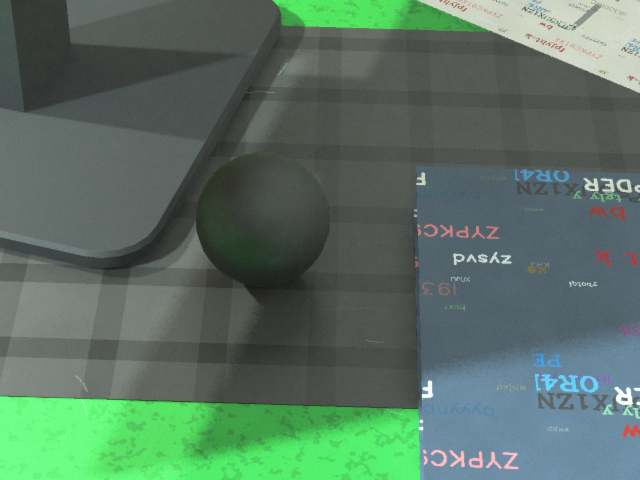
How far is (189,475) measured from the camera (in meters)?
0.614

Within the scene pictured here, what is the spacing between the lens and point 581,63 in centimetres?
82.0

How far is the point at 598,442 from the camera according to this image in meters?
0.604

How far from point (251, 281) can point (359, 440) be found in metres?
0.086

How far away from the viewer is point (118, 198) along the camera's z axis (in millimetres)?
718

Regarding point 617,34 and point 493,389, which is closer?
point 493,389

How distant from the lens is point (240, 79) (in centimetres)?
78.7

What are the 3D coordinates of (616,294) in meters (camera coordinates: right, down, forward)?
(0.122, 0.022, 0.664)

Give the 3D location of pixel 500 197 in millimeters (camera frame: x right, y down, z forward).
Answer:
(79, -19, 709)

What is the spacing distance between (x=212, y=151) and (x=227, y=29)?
0.288 ft

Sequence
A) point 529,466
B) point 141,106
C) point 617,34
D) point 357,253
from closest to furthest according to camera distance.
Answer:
point 529,466 → point 357,253 → point 141,106 → point 617,34

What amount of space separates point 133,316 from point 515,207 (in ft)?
0.566

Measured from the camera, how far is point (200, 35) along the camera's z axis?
0.815m

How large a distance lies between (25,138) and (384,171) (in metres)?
0.168

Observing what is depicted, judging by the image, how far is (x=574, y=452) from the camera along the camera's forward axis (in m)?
0.600

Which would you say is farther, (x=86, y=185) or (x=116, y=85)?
(x=116, y=85)

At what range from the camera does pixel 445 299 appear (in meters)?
0.660

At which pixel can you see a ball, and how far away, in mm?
(262, 219), 653 mm
